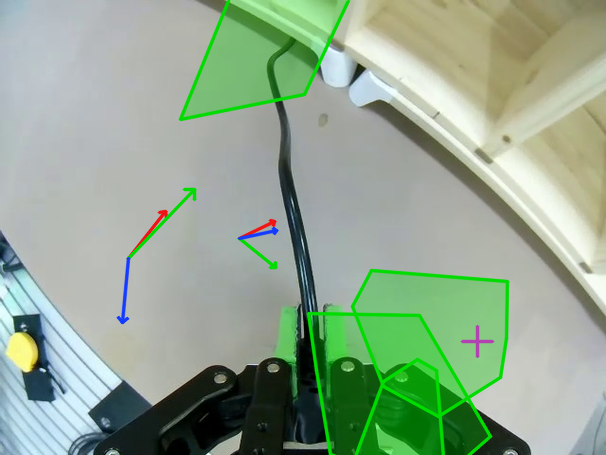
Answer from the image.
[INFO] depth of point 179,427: 8 centimeters.
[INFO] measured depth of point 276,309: 33 centimeters.
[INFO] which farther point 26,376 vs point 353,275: Point 26,376.
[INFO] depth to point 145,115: 35 centimeters.
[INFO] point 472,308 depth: 35 centimeters.
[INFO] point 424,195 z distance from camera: 36 centimeters.
